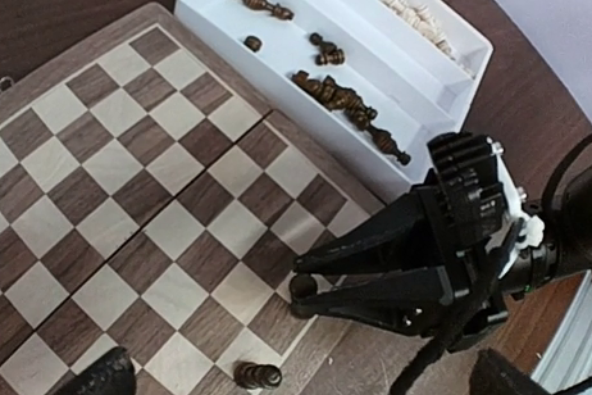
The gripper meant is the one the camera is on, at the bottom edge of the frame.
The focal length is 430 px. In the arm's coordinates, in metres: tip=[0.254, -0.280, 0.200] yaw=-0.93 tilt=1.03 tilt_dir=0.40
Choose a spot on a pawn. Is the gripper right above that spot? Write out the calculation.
Pawn: at (250, 375)
Going straight down, the gripper lands at: (201, 383)
Error right in the image ≈ 0.023 m
Error up in the image ≈ 0.006 m
Image right, in the arm's axes = (cos(yaw), sin(yaw)) = (cos(-0.93), sin(-0.93)) = (0.598, -0.802)
Image up, in the arm's axes = (-sin(yaw), cos(yaw)) = (0.802, 0.598)
Move = error right × image right + error up × image up = 0.023 × (0.598, -0.802) + 0.006 × (0.802, 0.598) = (0.019, -0.015) m
New position = tip + move = (0.254, -0.280) + (0.019, -0.015) = (0.273, -0.295) m
Length of the move = √(0.019² + (-0.015)²) = 0.024 m
Lined up (within 0.02 m)? 0.024 ≥ 0.02, so no
